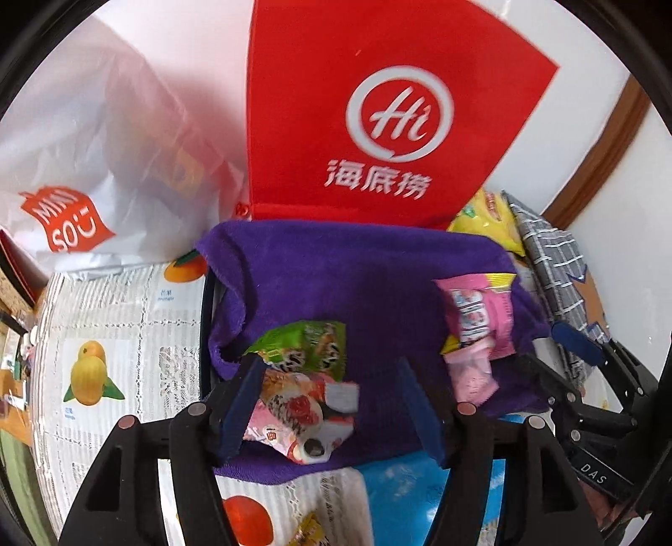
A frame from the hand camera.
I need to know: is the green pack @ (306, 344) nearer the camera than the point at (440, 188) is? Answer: Yes
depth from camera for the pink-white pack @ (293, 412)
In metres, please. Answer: The depth is 0.12 metres.
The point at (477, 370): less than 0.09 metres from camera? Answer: No
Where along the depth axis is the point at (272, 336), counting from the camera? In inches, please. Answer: I'd estimate 6 inches.
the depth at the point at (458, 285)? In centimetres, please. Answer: Approximately 22 centimetres.
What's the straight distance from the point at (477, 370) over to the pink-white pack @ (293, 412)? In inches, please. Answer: Straight line: 7 inches.
